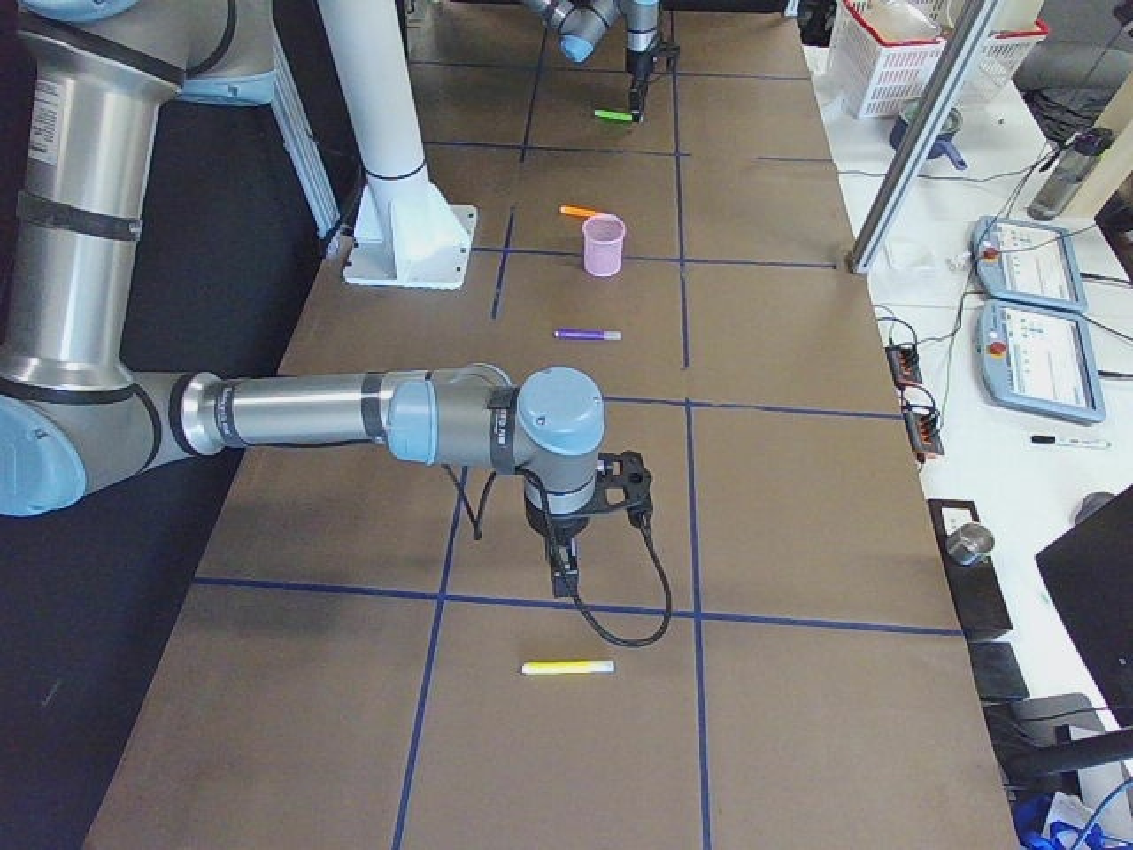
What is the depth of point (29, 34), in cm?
51.0
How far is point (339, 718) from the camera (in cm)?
92.1
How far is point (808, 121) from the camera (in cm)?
178.3
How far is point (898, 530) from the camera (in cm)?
108.8
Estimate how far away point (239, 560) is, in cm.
105.8
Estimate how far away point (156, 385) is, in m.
0.709
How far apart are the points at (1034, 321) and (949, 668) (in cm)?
90.7
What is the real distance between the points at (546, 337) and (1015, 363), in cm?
100.2
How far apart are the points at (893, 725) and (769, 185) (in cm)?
123.4
